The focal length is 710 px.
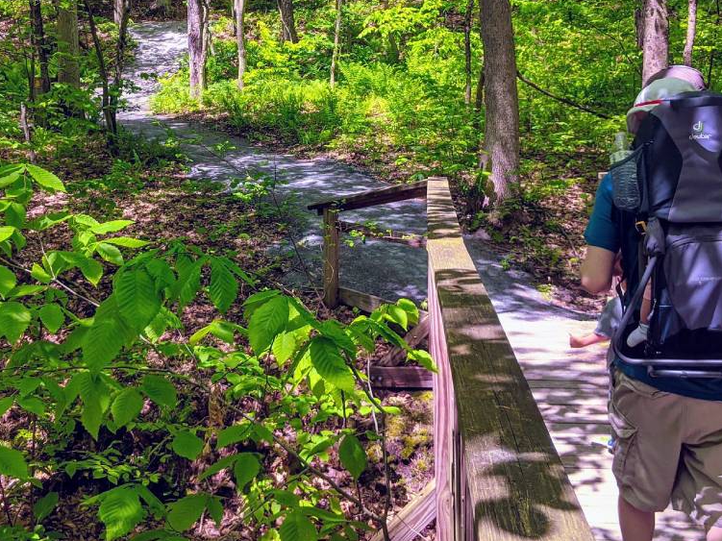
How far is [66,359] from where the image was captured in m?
3.84

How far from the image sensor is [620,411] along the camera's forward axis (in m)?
2.64

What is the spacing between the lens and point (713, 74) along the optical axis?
45.3 feet

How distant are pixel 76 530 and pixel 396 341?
14.4ft

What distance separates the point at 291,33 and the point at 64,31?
42.0 feet

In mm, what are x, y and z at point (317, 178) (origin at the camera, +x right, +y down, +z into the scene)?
(-755, -1584, 12170)

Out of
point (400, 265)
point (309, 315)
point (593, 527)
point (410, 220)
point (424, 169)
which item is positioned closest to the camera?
point (309, 315)

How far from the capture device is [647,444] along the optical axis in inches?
101

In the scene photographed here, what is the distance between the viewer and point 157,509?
8.27ft

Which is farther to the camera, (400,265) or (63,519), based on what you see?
(400,265)

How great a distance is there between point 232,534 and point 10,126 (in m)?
6.17

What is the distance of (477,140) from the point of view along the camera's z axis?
12501mm

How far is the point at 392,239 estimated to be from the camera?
23.3ft

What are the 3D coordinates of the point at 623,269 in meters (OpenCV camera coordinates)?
(0.92, 0.00, 2.59)

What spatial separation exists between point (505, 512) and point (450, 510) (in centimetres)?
195

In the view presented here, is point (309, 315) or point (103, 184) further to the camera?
point (103, 184)

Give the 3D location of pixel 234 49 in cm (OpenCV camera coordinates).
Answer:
(-462, -802, 2548)

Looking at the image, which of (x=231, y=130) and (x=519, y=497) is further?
(x=231, y=130)

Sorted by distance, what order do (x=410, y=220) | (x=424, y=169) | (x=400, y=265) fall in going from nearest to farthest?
(x=400, y=265) < (x=410, y=220) < (x=424, y=169)

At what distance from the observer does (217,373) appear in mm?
3533

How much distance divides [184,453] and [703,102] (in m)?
2.17

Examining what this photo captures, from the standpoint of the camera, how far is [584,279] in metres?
2.59

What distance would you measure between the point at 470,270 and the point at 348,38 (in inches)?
918
